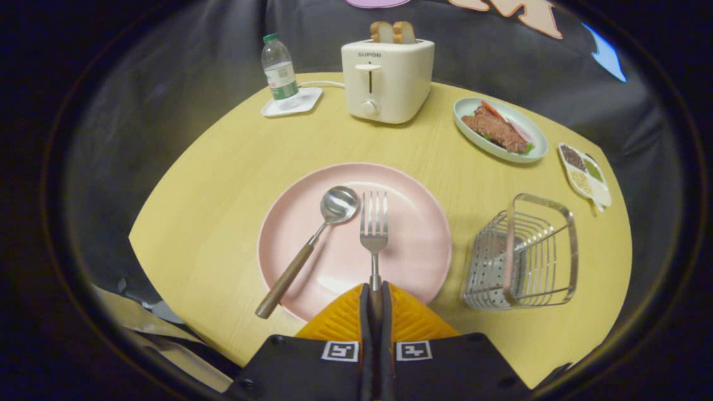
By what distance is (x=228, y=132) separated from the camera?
41.7 centimetres

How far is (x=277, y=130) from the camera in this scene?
0.384 meters

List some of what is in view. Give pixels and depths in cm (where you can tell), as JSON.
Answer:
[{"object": "water bottle", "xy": [279, 69]}, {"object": "fork", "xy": [374, 227]}, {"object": "spoon", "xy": [311, 247], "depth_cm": 20.5}, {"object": "pink plate", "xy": [406, 247], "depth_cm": 21.5}, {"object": "cream toaster", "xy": [386, 80], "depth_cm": 25.9}, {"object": "wire cutlery holder", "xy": [522, 253]}]

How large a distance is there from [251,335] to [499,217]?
312mm

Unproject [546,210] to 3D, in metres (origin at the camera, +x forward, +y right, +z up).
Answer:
(0.212, 0.281, -0.016)

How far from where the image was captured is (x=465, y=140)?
12.16 inches

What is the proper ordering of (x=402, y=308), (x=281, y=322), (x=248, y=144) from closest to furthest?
1. (x=402, y=308)
2. (x=281, y=322)
3. (x=248, y=144)

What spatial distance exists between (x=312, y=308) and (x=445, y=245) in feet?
0.503

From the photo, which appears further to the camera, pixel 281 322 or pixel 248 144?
pixel 248 144

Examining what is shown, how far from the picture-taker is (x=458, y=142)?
0.307 m

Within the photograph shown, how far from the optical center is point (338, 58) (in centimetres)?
55.0

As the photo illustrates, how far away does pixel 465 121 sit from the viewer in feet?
1.006

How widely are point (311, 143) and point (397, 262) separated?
26.3 centimetres

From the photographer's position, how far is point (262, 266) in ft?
0.640

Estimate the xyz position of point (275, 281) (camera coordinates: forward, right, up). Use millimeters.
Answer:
(191, -87, -95)

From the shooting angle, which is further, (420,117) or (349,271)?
(420,117)

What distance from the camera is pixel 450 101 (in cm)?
38.7

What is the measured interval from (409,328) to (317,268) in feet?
0.496
